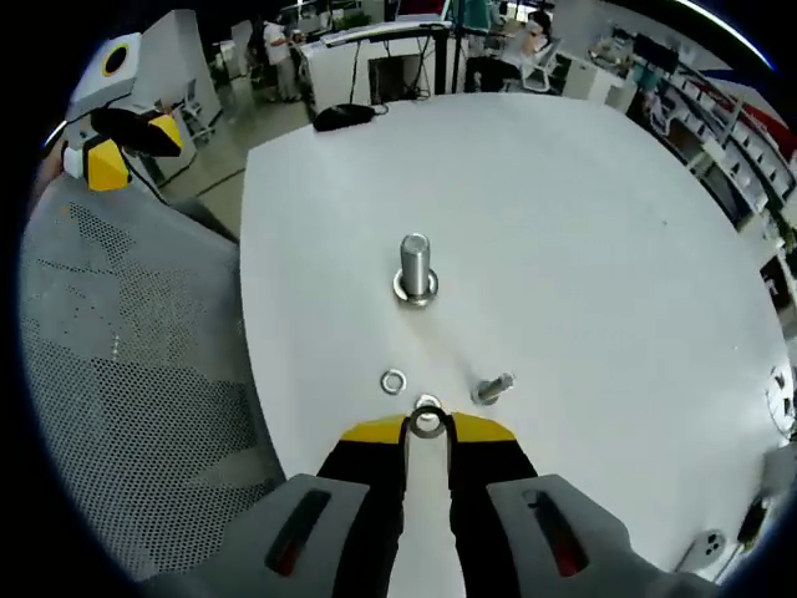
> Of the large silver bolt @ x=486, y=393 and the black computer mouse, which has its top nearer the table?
The black computer mouse
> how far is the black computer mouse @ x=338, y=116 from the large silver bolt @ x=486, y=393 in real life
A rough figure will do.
0.47 meters
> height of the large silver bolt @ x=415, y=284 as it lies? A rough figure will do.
0.07 meters
